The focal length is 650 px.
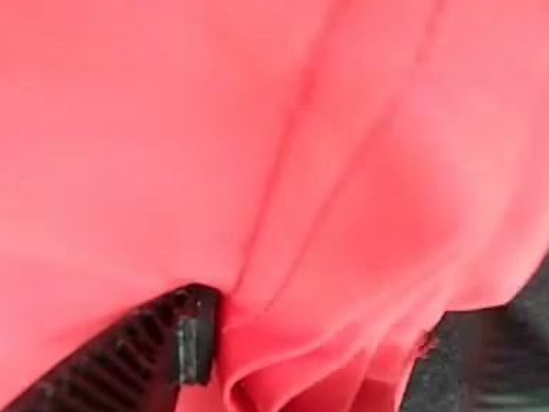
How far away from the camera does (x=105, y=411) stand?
9.5cm

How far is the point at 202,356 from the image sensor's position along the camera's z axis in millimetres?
124

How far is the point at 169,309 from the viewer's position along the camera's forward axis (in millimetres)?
122

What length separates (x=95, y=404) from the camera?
0.314 feet

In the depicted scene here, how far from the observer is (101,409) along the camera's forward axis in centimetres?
9.5

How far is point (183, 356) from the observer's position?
122mm

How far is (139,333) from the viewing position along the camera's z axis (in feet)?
0.367
